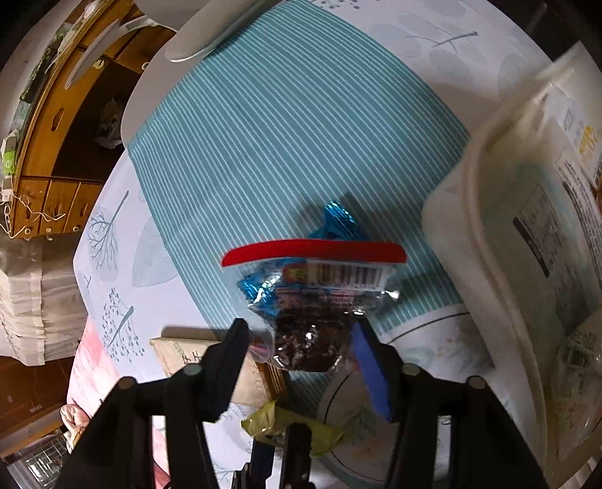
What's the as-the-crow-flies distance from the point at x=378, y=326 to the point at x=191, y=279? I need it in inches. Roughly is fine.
Estimated: 6 in.
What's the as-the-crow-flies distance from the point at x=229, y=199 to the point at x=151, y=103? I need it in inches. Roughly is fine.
Estimated: 21 in.
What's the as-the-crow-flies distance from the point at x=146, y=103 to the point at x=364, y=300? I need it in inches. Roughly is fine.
Estimated: 26 in.
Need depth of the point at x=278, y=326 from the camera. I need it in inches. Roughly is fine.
The depth is 5 in.
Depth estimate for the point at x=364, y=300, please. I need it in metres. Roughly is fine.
About 0.12 m from the camera.
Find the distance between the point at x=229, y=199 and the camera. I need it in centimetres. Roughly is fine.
16 cm or so.
